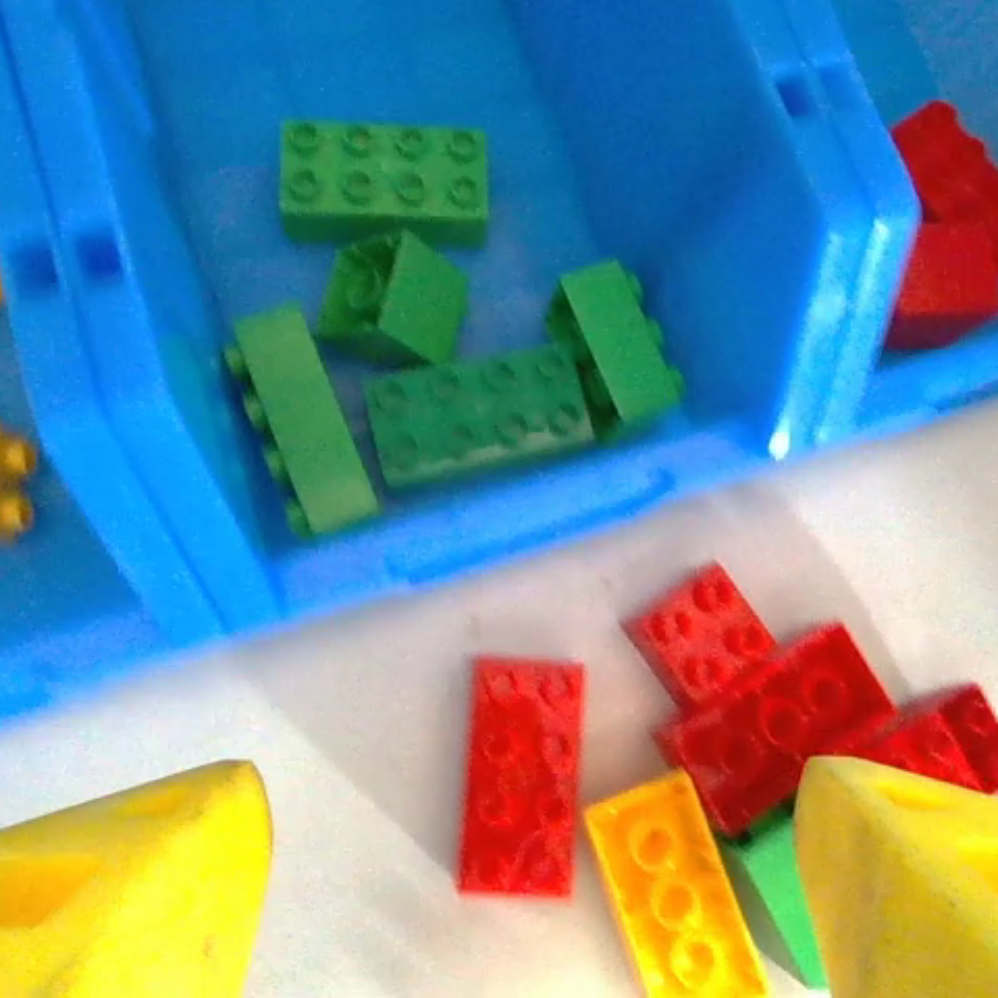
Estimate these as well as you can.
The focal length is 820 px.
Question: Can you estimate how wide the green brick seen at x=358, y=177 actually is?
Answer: About 3.3 centimetres, judging by the image.

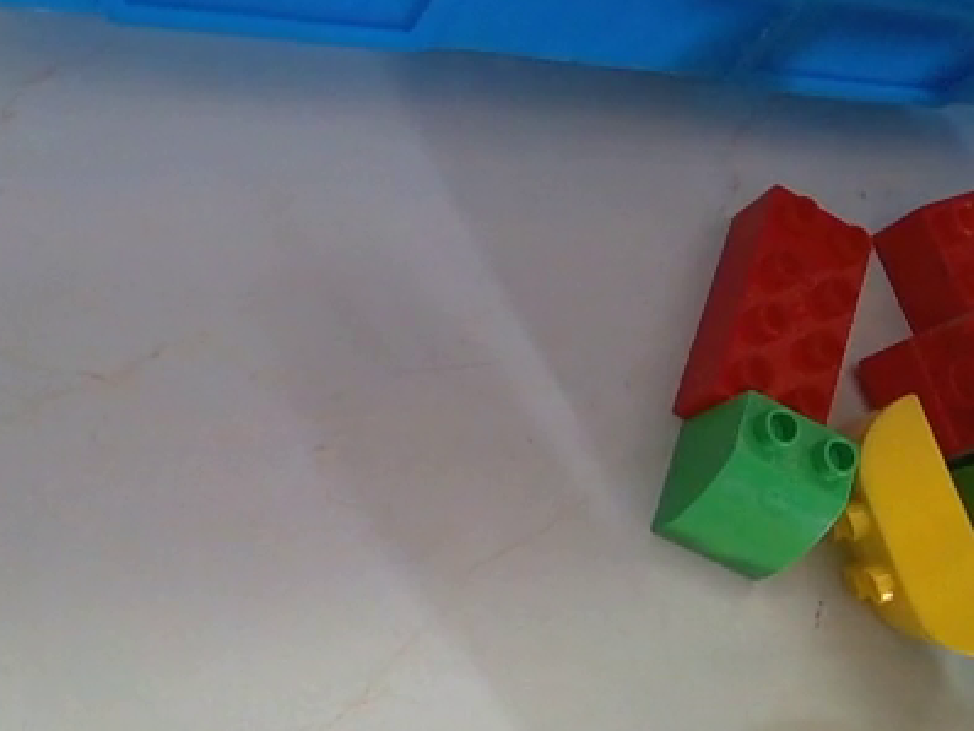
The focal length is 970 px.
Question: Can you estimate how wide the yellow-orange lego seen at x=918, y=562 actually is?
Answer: About 3.2 centimetres, judging by the image.

